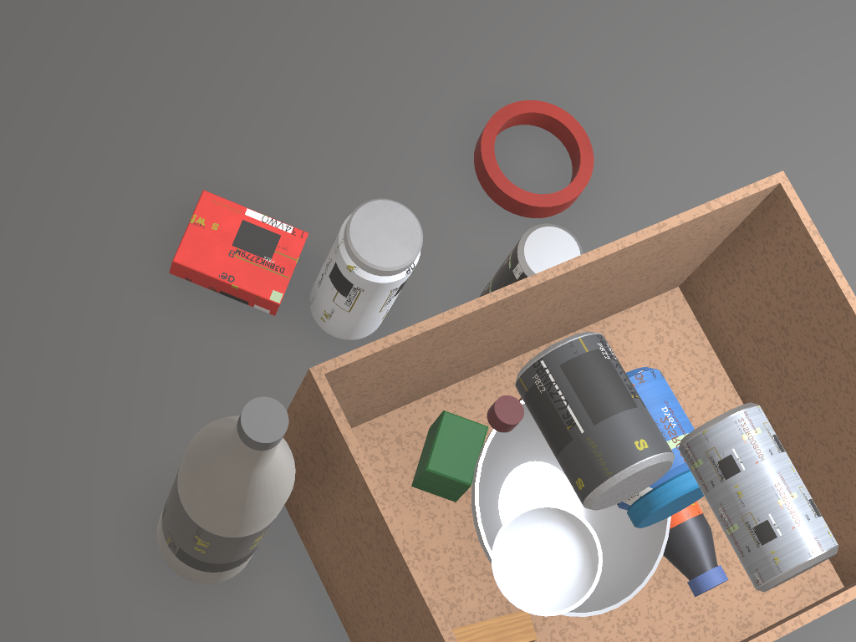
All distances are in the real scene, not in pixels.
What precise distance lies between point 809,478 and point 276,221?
1.571 feet

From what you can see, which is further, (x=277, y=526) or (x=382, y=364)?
(x=277, y=526)

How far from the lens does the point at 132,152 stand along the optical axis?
1.524 metres

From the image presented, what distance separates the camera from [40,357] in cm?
144.7

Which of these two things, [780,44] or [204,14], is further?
[780,44]

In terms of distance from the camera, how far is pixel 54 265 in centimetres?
147.5

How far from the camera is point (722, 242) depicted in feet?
4.923

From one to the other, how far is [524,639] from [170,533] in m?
0.290

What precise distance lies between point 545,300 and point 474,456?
0.468 feet

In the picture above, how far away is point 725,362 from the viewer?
1570 millimetres

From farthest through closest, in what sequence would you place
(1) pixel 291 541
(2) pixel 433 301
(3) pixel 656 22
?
(3) pixel 656 22 → (2) pixel 433 301 → (1) pixel 291 541

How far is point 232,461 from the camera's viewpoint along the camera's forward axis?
47.35 inches

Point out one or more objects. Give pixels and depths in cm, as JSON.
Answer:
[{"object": "box", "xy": [238, 252], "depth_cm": 148.5}, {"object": "jar", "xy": [366, 268], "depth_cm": 137.5}]

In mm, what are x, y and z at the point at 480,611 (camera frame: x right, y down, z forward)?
(41, 226, 1455)

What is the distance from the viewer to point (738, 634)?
1.497m

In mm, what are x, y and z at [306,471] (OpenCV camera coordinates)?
(-88, 109, 1360)

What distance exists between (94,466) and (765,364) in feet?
1.771

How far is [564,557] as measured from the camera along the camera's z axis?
139.2cm
